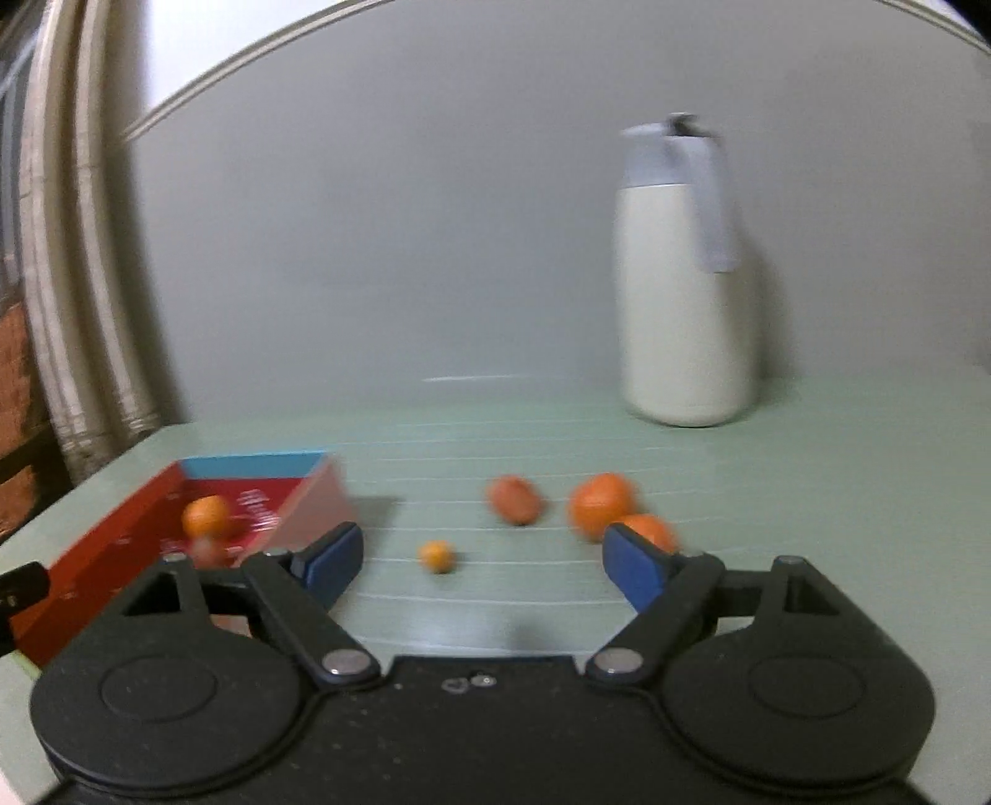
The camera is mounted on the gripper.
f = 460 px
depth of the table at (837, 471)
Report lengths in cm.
Its depth is about 27.1cm.
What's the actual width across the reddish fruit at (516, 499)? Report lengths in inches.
Just about 1.5in.
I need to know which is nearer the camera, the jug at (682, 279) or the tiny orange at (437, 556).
The tiny orange is nearer.
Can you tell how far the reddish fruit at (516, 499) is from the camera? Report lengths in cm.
Around 29.1cm.
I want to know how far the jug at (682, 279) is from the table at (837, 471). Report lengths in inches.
It's about 7.6in.
